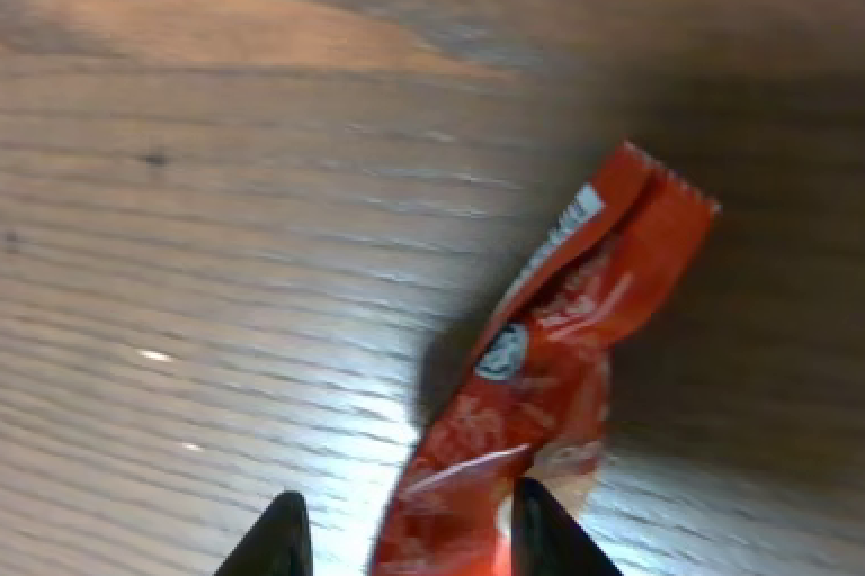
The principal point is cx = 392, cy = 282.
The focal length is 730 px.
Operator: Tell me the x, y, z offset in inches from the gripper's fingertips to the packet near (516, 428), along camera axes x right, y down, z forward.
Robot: (0.6, -0.6, 0.0)
